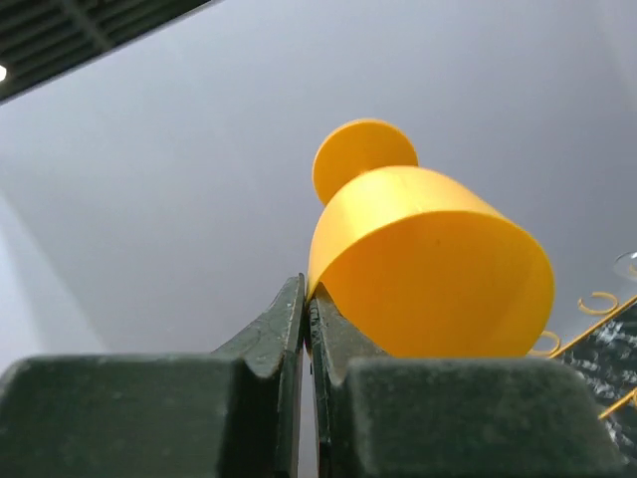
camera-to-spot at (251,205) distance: 76.0cm.
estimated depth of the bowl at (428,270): 15.5cm.
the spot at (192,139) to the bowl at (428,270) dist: 67.5cm.
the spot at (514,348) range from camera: 14.5cm.
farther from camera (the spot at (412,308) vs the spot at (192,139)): The spot at (192,139).
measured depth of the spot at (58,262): 70.7cm.
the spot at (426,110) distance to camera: 79.7cm.
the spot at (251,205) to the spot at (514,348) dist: 65.4cm.
